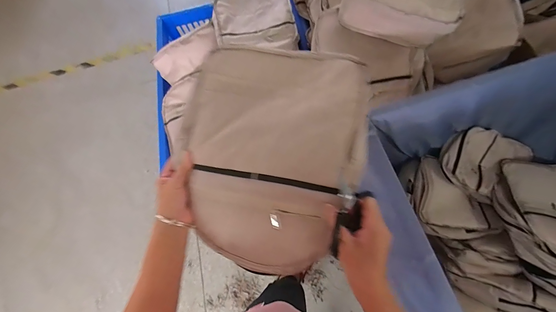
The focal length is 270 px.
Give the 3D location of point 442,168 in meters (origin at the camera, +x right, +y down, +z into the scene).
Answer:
(0.621, 0.049, 1.008)

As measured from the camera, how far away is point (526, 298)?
2.822 ft

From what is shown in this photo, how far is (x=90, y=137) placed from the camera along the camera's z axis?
1526mm

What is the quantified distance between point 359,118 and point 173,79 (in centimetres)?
84.8

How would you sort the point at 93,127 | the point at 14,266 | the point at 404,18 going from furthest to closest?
the point at 93,127 → the point at 14,266 → the point at 404,18

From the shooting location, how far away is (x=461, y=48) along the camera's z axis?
786mm

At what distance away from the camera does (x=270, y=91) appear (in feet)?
1.43

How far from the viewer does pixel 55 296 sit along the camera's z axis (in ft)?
4.35

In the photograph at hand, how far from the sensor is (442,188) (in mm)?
1006

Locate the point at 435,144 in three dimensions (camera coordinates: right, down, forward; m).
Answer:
(0.597, -0.043, 1.013)

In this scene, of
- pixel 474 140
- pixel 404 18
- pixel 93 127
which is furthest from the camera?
pixel 93 127

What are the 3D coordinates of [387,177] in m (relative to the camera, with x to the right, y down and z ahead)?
(0.245, 0.049, 0.600)

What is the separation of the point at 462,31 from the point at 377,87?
309 millimetres

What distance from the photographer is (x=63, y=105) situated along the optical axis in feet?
5.29

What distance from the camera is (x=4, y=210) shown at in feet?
4.51

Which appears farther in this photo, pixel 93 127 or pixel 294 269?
pixel 93 127

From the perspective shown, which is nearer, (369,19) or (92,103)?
(369,19)

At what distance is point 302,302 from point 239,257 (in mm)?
483

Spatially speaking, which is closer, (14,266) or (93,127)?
(14,266)

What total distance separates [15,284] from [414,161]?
1920 mm

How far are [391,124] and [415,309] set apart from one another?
421 mm

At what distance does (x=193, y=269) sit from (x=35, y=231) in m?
0.84

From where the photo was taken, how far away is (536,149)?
103.1cm
